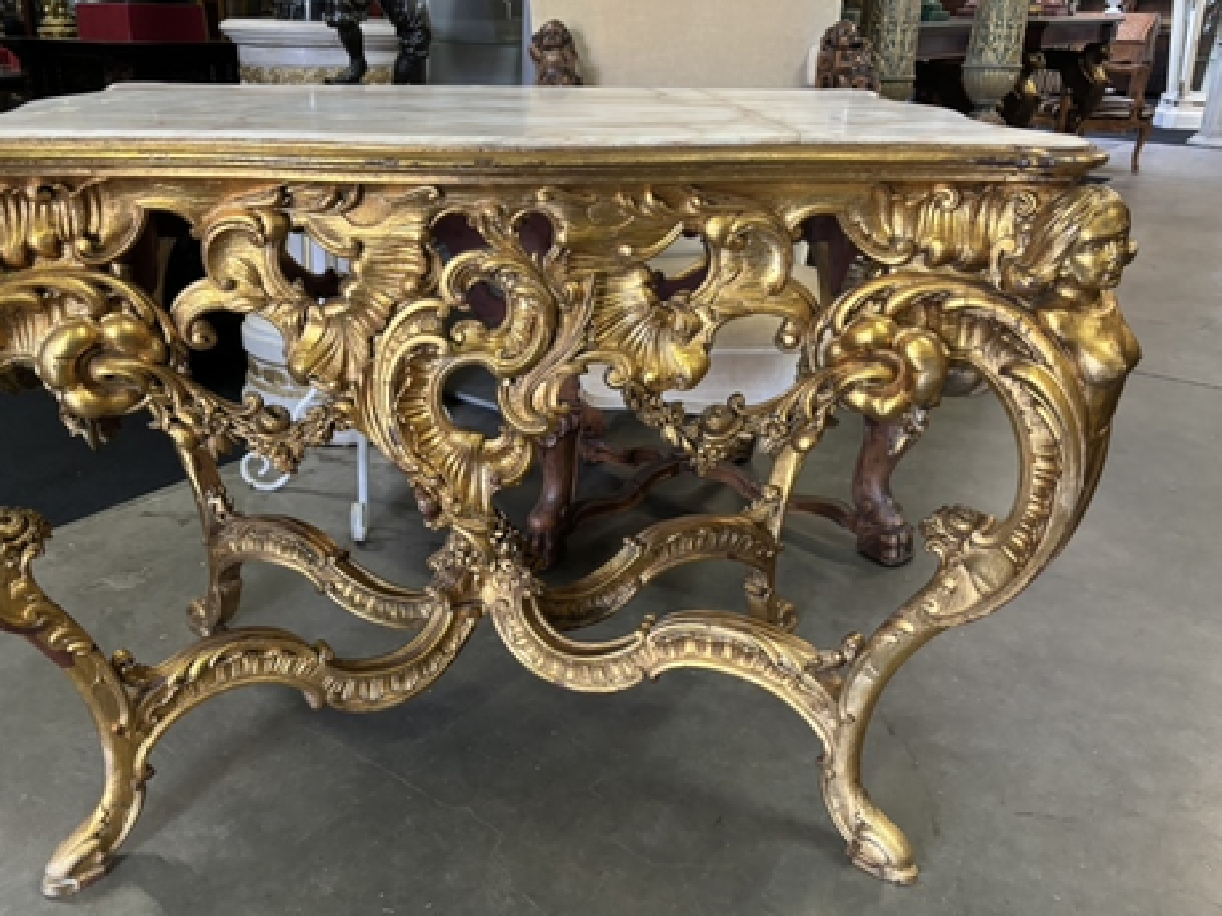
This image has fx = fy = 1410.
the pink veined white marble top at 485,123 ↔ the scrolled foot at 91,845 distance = 0.88 m
